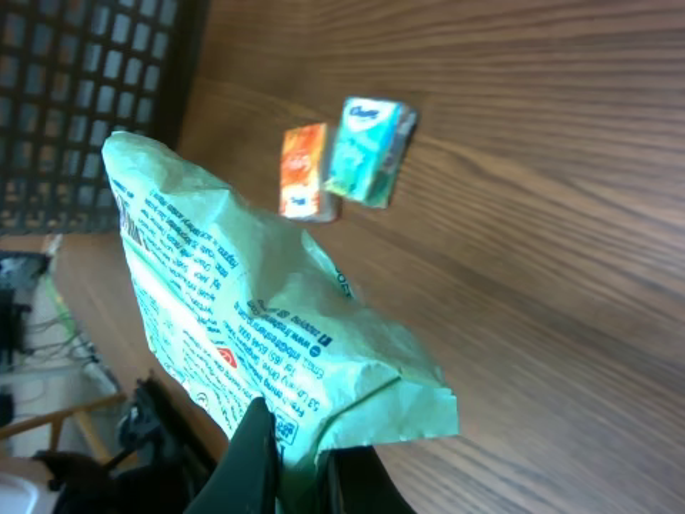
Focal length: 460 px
<question>In terms of distance to the camera, which is greater: the surface at (103, 219) or the surface at (650, 209)?</question>
<answer>surface at (103, 219)</answer>
<question>Please report the distance between the lens and the surface at (7, 154). I need it in inches. Just the number.</question>
<answer>16.5</answer>
<question>For this image, determine the depth of the surface at (628, 213). I need it in inches. Just the number.</question>
<answer>10.0</answer>
<question>Which is nearest the camera out of the surface at (219, 36) and the surface at (361, 117)?</question>
<answer>surface at (361, 117)</answer>
<question>I want to know how far the surface at (571, 457) is from the camera. I need it in inches. Just the number.</question>
<answer>10.5</answer>
<question>Kindly provide the distance between the surface at (7, 154) and the surface at (571, 457). I need it in inches. Just the number.</question>
<answer>20.3</answer>
<question>What's the as-the-crow-flies distance from the surface at (650, 209) to the surface at (361, 117) in inches? Just the number.</question>
<answer>7.3</answer>
